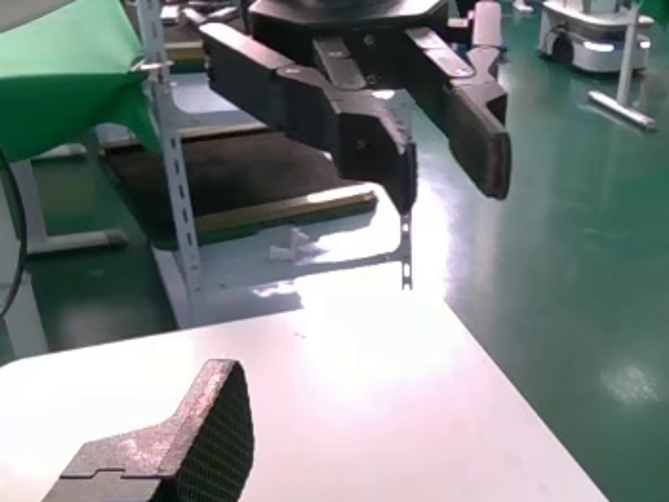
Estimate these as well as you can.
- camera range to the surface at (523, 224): 109 in.
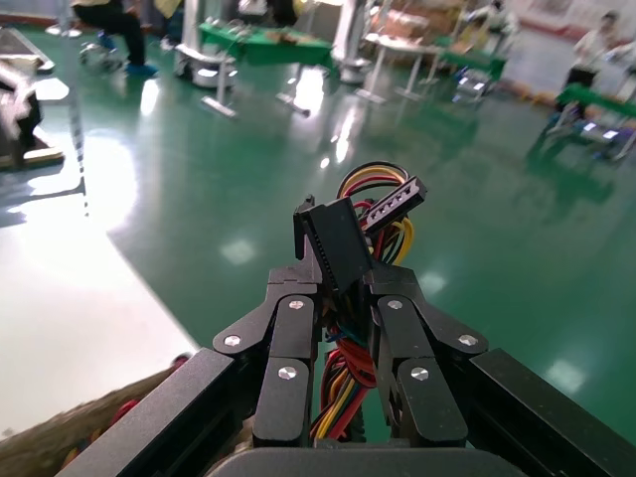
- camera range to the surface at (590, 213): 134 in.
